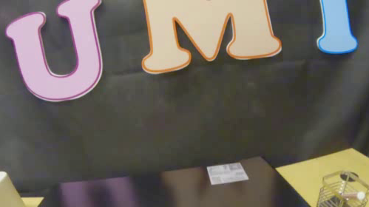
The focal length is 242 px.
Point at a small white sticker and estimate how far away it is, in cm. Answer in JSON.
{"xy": [227, 174], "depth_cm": 29.9}
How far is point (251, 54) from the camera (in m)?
0.55
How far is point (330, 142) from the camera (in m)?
0.67
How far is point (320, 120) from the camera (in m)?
0.64
